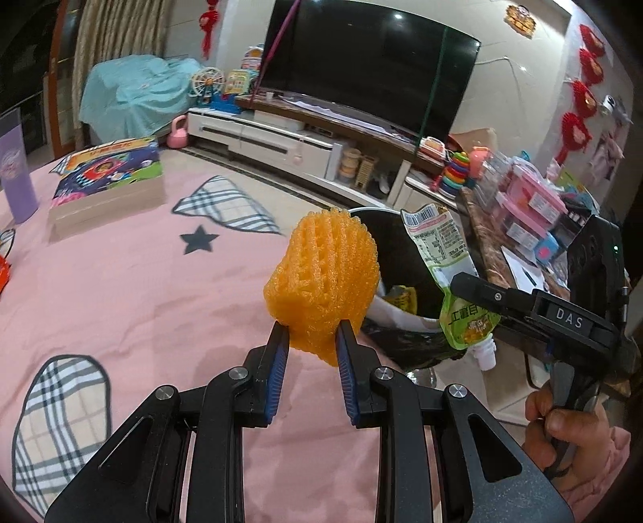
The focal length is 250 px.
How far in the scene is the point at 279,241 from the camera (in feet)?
0.927

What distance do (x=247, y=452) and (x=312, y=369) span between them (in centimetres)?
8.3

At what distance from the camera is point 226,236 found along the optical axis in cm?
27.0

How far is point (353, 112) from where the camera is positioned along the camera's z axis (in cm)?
115.1

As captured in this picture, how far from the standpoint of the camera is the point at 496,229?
1.807 feet

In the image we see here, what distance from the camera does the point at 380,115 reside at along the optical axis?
3.597 ft

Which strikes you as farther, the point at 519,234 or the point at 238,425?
the point at 519,234

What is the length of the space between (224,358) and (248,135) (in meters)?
1.431

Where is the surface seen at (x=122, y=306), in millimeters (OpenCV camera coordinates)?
(-170, 38, 176)

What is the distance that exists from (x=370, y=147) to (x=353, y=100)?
28.2 centimetres

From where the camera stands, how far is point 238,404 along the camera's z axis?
6.7 cm

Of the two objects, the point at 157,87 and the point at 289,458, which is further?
the point at 157,87

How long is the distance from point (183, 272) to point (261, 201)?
1054 millimetres

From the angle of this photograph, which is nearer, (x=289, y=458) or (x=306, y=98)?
(x=289, y=458)

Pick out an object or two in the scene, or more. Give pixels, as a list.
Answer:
- pink sleeve (617, 457)

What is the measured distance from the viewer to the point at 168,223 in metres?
0.260

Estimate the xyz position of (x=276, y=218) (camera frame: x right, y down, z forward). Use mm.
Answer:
(-155, -217, 1138)

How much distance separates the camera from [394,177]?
4.303 ft
